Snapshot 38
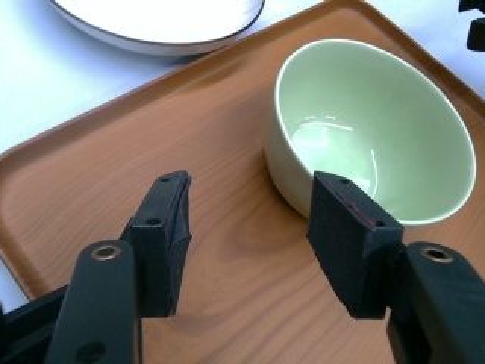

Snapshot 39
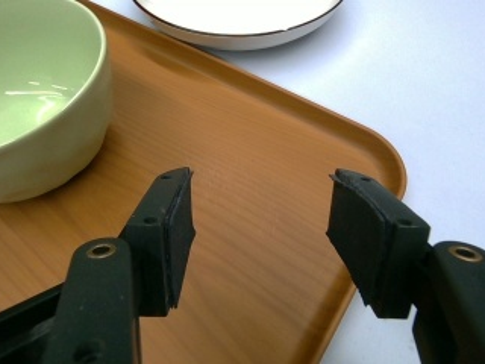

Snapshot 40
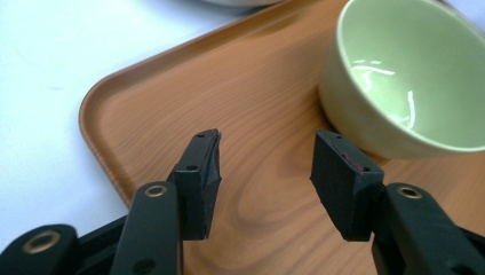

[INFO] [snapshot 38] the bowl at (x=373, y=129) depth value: 24.2cm
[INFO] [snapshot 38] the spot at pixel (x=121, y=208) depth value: 18.6cm
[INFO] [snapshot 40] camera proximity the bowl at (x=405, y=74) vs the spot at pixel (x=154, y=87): the spot at pixel (x=154, y=87)
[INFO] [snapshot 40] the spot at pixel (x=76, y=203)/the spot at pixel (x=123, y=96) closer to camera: the spot at pixel (x=76, y=203)
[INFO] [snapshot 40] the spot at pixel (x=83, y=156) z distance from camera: 15.3cm
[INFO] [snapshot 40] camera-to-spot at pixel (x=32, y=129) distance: 15.4cm
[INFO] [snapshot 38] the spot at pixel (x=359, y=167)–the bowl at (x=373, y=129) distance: 2.9cm
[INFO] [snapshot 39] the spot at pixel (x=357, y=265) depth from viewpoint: 8.9cm
